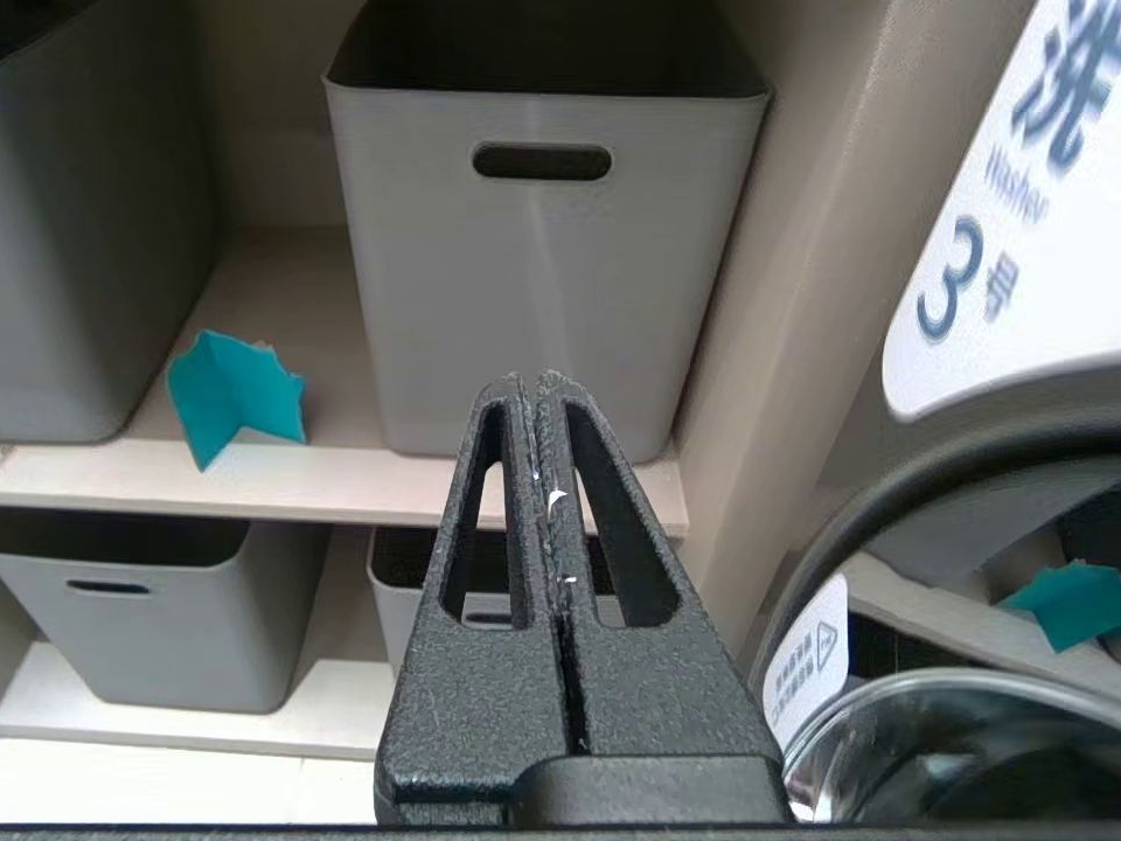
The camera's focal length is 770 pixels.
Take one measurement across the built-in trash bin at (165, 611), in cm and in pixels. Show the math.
True size ≈ 29.9 cm
Edge pixels: (22, 603), (308, 619)
Size in the image = √((308 - 22)² + (619 - 603)²) = 286 px
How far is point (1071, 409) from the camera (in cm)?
19.2
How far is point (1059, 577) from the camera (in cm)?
20.2
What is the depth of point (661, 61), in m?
0.681
